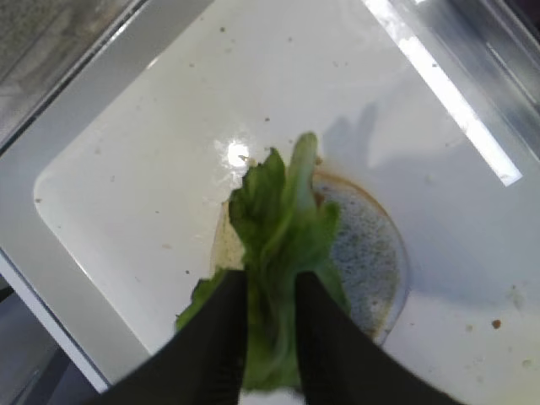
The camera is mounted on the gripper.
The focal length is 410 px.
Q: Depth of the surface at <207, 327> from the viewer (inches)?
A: 3.4 in
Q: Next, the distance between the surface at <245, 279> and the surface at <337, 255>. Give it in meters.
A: 0.082 m
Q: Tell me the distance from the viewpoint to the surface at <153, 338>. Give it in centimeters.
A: 22.4 cm
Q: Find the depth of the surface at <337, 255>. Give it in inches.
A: 7.2 in
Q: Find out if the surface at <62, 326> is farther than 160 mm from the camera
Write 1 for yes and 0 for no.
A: 1
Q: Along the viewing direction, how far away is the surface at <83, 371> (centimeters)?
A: 23.0 cm
